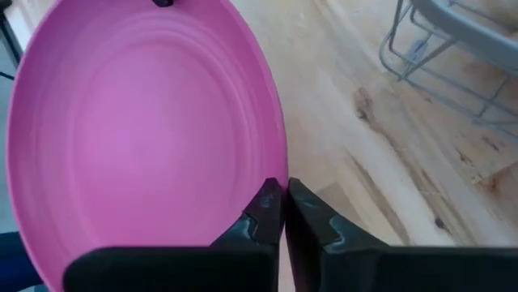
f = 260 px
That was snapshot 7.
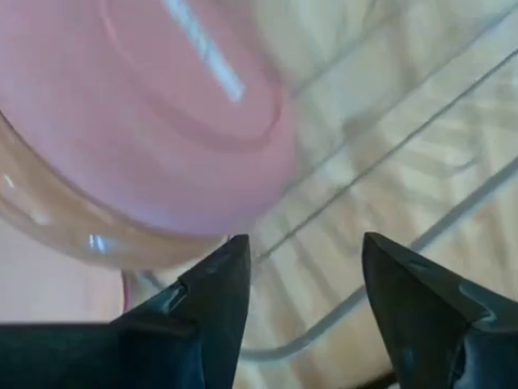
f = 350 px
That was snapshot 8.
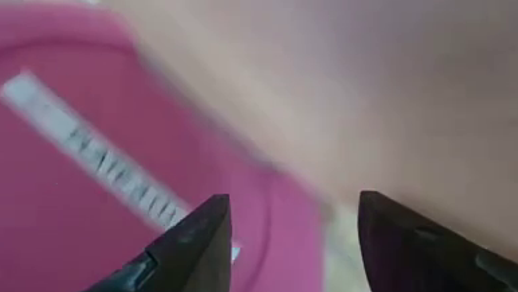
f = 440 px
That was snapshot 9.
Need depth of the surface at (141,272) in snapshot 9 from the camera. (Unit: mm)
Somewhere near 65 millimeters.
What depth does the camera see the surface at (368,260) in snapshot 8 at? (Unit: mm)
It's roughly 100 millimeters from the lens.
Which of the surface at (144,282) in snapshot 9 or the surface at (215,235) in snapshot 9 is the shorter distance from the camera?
The surface at (144,282) in snapshot 9 is nearer.
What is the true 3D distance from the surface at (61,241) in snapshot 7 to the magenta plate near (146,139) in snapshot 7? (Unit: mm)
Close to 85 millimeters.
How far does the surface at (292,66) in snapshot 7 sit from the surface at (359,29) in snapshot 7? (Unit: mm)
They're about 66 millimeters apart.
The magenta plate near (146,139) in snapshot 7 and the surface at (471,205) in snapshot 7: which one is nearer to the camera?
Looks like the magenta plate near (146,139) in snapshot 7.
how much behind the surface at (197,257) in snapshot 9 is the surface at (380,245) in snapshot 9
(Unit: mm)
Estimated 21 millimeters.
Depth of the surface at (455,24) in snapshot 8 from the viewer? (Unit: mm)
Close to 310 millimeters.
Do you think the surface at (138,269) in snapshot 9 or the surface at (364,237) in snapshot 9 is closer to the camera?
Looks like the surface at (138,269) in snapshot 9.
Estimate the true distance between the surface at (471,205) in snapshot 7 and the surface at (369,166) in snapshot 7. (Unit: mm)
I'd say 82 millimeters.
